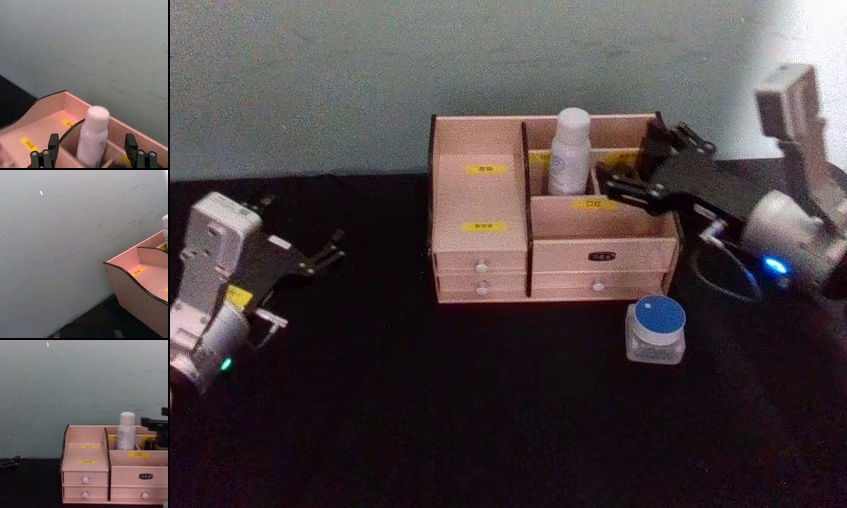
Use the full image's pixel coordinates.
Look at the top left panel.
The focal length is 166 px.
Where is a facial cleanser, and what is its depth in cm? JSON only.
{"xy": [93, 136], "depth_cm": 24.5}
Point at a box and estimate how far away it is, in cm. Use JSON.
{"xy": [35, 132], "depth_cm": 34.0}
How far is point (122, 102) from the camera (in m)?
0.411
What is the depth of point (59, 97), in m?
0.407
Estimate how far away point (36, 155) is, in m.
0.134
